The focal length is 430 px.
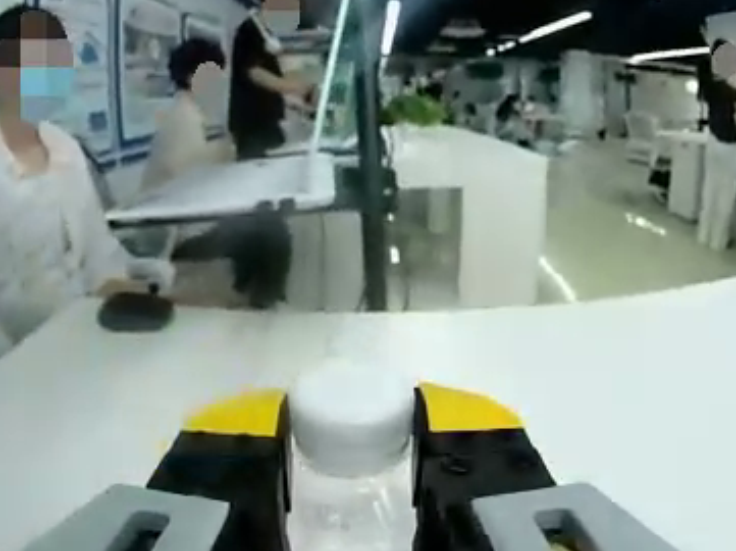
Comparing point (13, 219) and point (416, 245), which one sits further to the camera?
point (416, 245)

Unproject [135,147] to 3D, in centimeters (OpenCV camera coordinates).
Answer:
(-159.0, -82.0, 253.8)

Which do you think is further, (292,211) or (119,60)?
(119,60)

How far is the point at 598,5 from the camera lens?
3918 mm

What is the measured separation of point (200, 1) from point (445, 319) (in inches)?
162.12

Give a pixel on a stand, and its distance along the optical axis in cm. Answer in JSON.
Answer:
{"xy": [374, 168], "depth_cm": 56.0}

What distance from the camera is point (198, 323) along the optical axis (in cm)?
48.9

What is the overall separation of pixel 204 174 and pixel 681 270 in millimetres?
2911

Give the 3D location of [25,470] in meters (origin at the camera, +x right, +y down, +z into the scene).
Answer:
(-0.259, 0.172, 0.233)

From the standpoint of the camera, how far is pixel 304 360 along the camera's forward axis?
42.9 centimetres

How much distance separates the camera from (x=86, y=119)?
1.963 meters

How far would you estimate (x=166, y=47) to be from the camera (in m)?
2.780

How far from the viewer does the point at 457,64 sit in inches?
175.29

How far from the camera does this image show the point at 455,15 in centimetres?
423.5

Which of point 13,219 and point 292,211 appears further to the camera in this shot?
point 13,219

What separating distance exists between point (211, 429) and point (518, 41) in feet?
17.451

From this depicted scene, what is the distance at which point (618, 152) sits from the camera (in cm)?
442.6

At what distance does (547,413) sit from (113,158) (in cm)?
273.8
